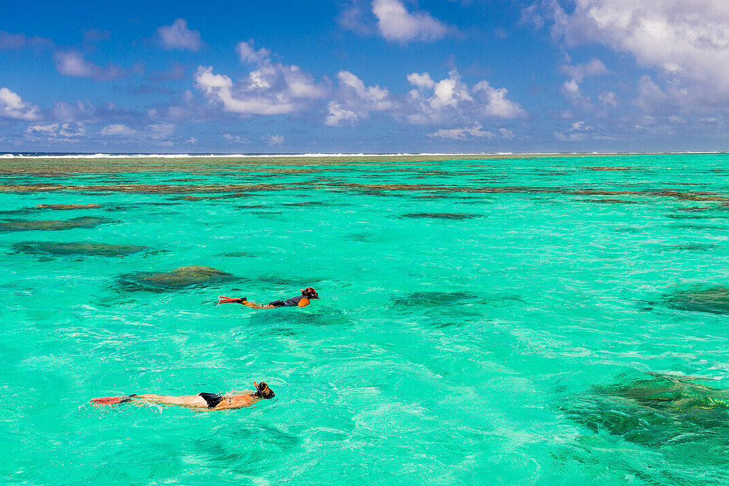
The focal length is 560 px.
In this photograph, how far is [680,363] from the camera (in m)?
7.87

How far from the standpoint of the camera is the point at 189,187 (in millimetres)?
41102

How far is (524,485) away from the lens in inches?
204

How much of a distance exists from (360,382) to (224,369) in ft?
6.40

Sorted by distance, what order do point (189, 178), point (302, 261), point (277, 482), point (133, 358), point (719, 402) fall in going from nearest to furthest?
point (277, 482) → point (719, 402) → point (133, 358) → point (302, 261) → point (189, 178)

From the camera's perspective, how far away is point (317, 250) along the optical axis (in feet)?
56.1

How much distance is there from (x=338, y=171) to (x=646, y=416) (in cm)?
6474

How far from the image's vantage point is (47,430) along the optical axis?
609 centimetres

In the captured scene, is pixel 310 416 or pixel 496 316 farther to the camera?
pixel 496 316

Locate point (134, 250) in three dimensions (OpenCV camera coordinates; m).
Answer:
(-6.88, 0.24, 16.61)

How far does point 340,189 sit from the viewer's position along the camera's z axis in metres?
40.2

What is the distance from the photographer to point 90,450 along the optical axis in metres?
5.65

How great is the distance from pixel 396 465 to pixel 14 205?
97.8 feet

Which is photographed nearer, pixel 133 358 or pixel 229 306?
pixel 133 358

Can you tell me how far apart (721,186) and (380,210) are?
1116 inches

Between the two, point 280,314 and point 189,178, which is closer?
point 280,314

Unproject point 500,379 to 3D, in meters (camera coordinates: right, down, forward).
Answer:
(1.84, 1.84, 7.50)

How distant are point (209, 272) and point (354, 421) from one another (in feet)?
26.1

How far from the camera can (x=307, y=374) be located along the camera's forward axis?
7.60m

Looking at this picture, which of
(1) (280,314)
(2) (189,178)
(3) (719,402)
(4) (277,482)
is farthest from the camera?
(2) (189,178)

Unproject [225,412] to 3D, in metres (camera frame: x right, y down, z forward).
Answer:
(-1.61, 1.96, 6.42)

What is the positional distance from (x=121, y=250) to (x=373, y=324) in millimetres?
10086

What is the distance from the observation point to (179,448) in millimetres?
5704
